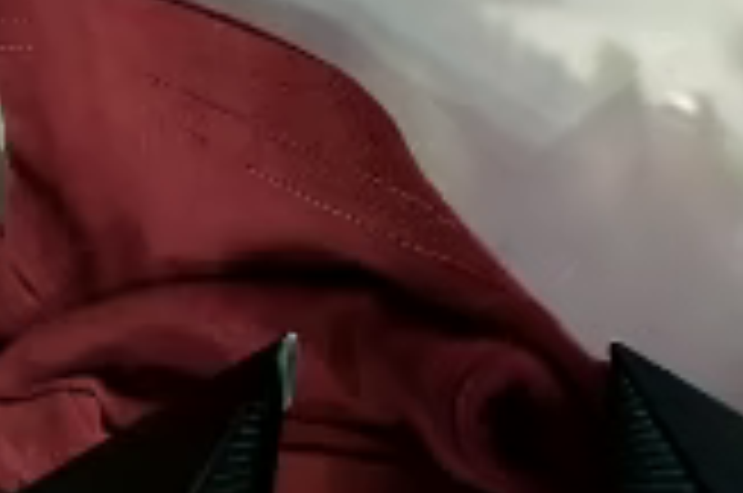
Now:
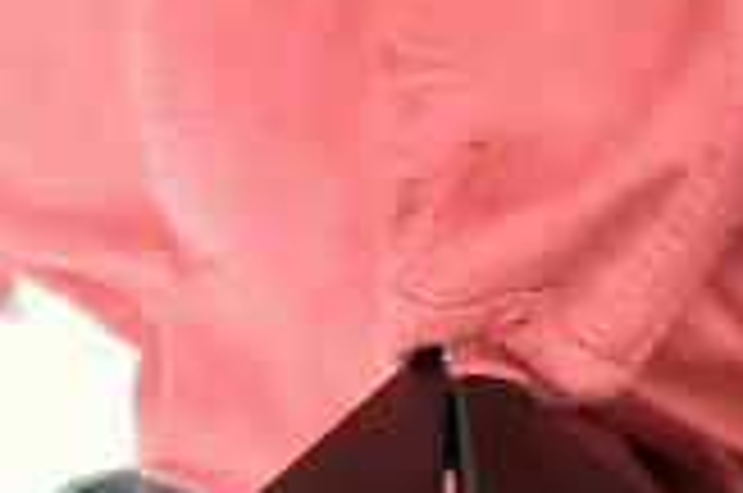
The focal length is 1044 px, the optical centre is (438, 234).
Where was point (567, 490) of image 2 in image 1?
on the gripper
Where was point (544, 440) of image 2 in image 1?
on the gripper
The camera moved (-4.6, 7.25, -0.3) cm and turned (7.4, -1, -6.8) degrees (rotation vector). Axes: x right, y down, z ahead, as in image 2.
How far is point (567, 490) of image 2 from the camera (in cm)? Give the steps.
Match in image 1: it moves with the camera, so can't triangulate
Depth by eye ~ 13.6 cm
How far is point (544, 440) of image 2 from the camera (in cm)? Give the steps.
Match in image 1: it moves with the camera, so can't triangulate
Depth by eye ~ 15.4 cm
